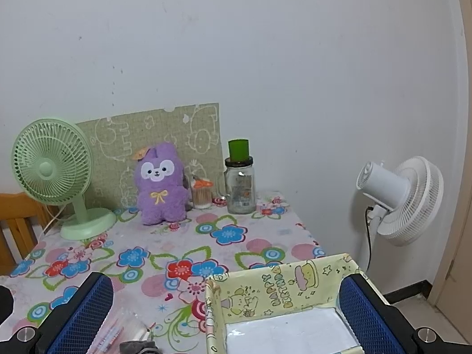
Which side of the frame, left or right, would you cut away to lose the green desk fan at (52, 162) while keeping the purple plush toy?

left

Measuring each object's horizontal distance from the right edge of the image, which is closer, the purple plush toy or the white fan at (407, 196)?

the white fan

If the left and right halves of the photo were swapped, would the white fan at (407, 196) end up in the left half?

yes

